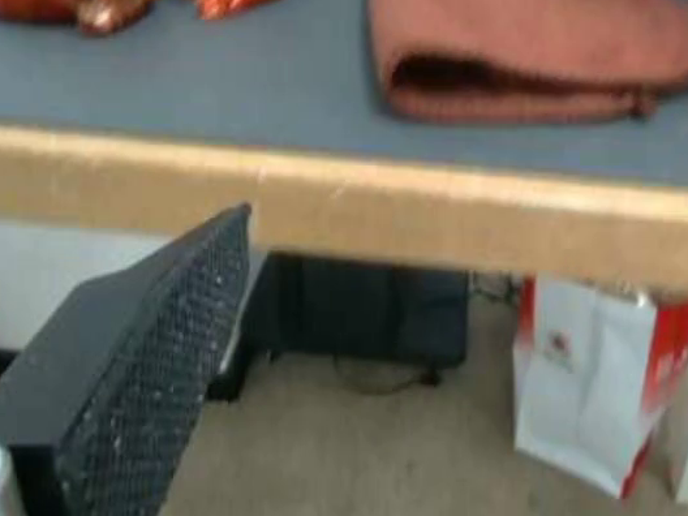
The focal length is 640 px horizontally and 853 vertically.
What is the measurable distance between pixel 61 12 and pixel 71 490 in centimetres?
24.8

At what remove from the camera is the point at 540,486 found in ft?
3.476

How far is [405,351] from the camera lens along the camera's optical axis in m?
1.187

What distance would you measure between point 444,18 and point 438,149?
54 millimetres

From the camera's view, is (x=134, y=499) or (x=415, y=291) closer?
(x=134, y=499)

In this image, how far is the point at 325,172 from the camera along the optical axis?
0.681ft

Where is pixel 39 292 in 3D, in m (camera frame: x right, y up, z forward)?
(-0.513, -0.041, 1.205)

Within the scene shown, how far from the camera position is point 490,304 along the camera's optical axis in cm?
132.9

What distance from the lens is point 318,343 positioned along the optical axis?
1228 millimetres

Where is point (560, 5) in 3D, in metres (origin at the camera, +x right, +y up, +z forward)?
(0.101, 0.089, 0.279)

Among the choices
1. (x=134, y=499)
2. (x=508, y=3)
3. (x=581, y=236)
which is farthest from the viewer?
(x=508, y=3)

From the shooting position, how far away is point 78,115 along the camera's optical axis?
0.235 metres

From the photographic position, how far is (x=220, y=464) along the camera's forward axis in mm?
1150

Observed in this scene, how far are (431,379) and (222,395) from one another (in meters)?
0.387

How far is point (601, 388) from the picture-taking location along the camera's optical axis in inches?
38.74

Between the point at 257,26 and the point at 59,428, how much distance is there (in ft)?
0.767

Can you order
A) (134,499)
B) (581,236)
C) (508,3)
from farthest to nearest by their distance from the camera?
(508,3) → (581,236) → (134,499)

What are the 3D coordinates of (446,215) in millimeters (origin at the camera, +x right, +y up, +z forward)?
(33, 10, 200)

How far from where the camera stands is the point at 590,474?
3.485ft

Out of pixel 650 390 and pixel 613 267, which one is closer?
pixel 613 267

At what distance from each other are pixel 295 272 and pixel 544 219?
1143 mm

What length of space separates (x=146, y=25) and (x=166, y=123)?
0.081m

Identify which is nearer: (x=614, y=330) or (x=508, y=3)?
(x=508, y=3)
